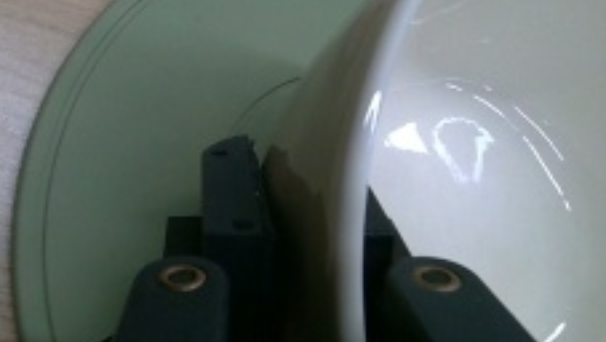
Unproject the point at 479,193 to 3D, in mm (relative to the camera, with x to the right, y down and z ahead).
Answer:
(47, 6, 167)

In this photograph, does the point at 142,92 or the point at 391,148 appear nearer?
the point at 142,92

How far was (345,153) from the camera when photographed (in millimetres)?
75

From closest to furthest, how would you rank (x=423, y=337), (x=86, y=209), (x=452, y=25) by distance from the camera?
(x=423, y=337)
(x=86, y=209)
(x=452, y=25)

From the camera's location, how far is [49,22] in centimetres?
11.7

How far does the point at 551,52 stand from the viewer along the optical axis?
0.168 m

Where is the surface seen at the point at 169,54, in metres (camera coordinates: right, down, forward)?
(-0.030, -0.026, 0.127)

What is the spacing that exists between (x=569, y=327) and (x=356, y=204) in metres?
0.126

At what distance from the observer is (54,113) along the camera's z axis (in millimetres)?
110

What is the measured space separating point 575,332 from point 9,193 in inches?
6.04

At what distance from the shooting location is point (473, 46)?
0.162 m

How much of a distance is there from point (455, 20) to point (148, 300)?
0.371ft

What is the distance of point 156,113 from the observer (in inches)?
4.81

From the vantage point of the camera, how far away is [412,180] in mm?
154

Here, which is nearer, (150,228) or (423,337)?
(423,337)

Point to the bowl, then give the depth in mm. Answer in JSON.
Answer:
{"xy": [577, 126], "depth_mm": 179}

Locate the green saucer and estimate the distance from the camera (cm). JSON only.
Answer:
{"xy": [164, 102], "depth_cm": 12.4}

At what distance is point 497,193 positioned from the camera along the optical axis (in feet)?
0.559

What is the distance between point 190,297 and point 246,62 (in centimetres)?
8.1
